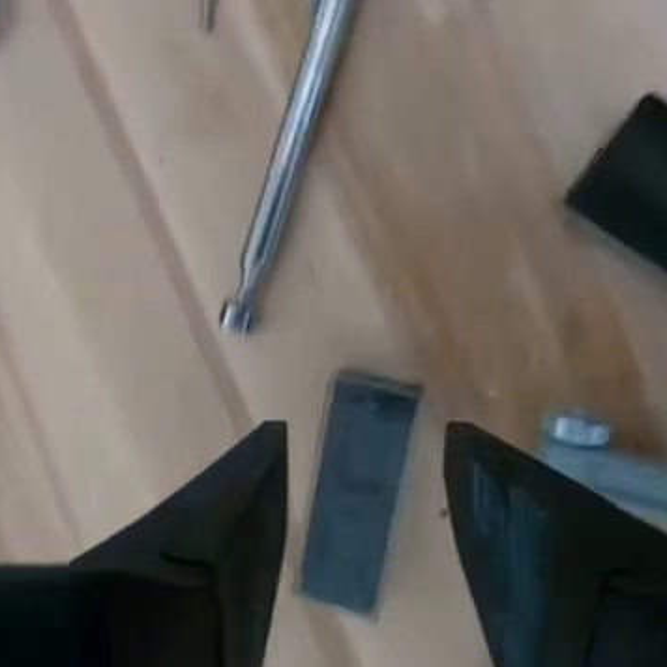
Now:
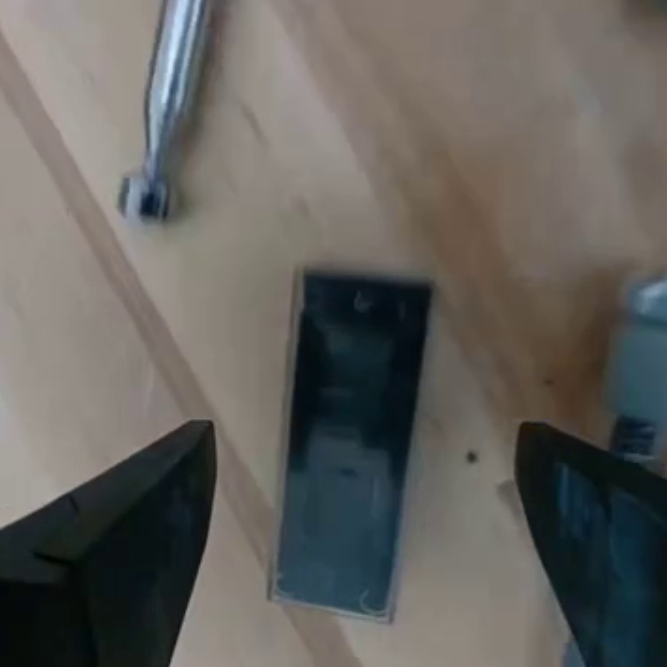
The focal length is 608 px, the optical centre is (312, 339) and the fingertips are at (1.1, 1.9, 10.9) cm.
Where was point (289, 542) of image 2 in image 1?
[310, 558]
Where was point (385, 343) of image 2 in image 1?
[384, 430]
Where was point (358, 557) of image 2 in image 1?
[356, 572]
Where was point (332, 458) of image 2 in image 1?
[343, 503]
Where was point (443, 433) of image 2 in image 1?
[422, 495]
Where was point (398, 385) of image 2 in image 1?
[391, 457]
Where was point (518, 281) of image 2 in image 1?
[481, 399]
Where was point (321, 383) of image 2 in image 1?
[340, 452]
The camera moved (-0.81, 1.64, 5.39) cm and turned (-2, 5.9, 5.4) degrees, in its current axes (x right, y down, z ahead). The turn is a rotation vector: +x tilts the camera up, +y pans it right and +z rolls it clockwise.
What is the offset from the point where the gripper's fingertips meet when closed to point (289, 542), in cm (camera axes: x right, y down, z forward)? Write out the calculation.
Same point in image 1: (310, 558)
Lens distortion: small
With the camera's turn undone = (310, 558) rotated by (2, -5.9, -5.4) degrees = (267, 537)
Parallax in x = 267 − 289 = -22 px
Pixels from centre = 267 − 312 = -45 px
Depth = (focal length × move right − pixels from centre × move ahead) ÷ parallax = (608 × (-0.81) − (-45) × 5.39) ÷ (-22) = (-492.48 − (-242.55)) ÷ (-22) = -249.93 ÷ (-22) = 11.4 cm
Right of the camera = (x − centre x) × depth ÷ focal length = (289 − 312) × 11.4 ÷ 608 = -0.4 cm
Down from the camera = (y − centre y) × depth ÷ focal length = (542 − 339) × 11.4 ÷ 608 = 3.8 cm
Offset = (right, down, depth) − fingertips = (-0.4, 3.8, 11.4) − (1.1, 1.9, 10.9) = (-1.5, 1.9, 0.5) cm
If I closed now, would that point be between the fingertips? no
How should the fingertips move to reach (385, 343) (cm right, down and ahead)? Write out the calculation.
Same point in image 1: (384, 430)
Lens distortion: small
With the camera's turn undone = (384, 430) rotated by (2, -5.9, -5.4) degrees = (328, 404)
Parallax in y = 404 − 343 = 61 px
Pixels from centre = 404 − 339 = 65 px
Depth = (focal length × move down − pixels from centre × move ahead) ÷ parallax = (608 × 1.64 − 65 × 5.39) ÷ 61 = (997.12 − 350.35) ÷ 61 = 646.77 ÷ 61 = 10.6 cm
Right of the camera = (x − centre x) × depth ÷ focal length = (385 − 312) × 10.6 ÷ 608 = 1.3 cm
Down from the camera = (y − centre y) × depth ÷ focal length = (343 − 339) × 10.6 ÷ 608 = 0.1 cm
Offset = (right, down, depth) − fingertips = (1.3, 0.1, 10.6) − (1.1, 1.9, 10.9) = (0.2, -1.8, -0.3) cm
If I closed now, would that point be between the fingertips? maybe
